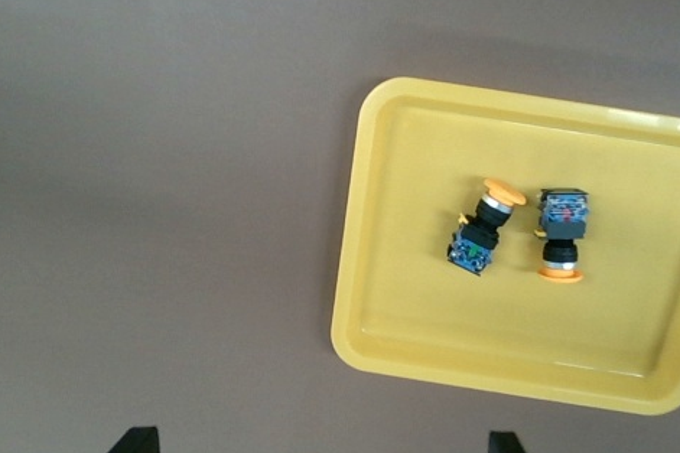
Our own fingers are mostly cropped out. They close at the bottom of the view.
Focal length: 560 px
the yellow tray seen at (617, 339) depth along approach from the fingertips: 34.8 cm
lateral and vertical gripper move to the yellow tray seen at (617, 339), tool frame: 24.9 cm to the right, 7.4 cm down
